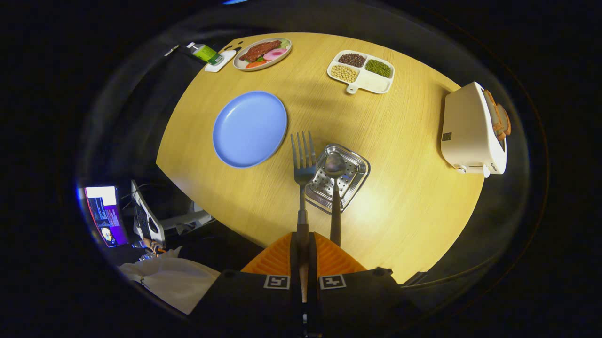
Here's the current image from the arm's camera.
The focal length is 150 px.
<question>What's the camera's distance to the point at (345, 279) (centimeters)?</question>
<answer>6.1</answer>
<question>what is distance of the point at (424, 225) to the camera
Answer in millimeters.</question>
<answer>267</answer>
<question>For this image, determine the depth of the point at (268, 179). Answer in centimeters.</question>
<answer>33.9</answer>
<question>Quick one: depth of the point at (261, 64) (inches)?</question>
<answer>12.5</answer>
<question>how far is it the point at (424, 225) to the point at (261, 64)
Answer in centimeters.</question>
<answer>65.8</answer>
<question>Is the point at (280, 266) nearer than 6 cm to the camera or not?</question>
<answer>no</answer>
